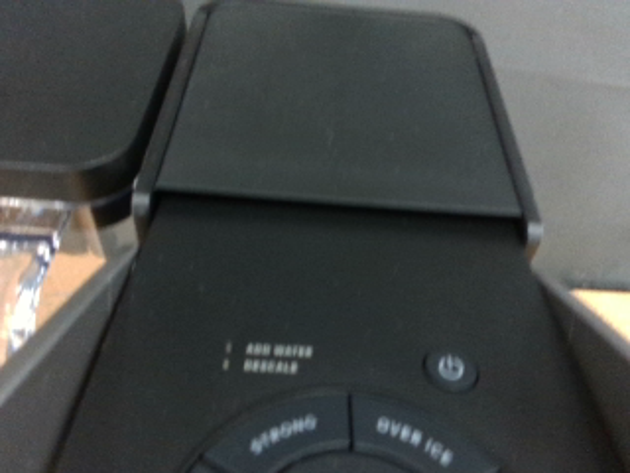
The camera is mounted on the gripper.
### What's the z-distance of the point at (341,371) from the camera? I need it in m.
Close to 0.137 metres.

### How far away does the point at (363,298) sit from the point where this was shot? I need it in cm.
The camera is 15.2 centimetres from the point at (363,298).

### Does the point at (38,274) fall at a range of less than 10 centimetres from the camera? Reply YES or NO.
NO

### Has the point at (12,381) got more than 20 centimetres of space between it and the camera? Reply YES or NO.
NO

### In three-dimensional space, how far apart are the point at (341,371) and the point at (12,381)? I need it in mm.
About 66 millimetres.

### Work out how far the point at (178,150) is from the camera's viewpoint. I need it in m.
Roughly 0.187 metres.

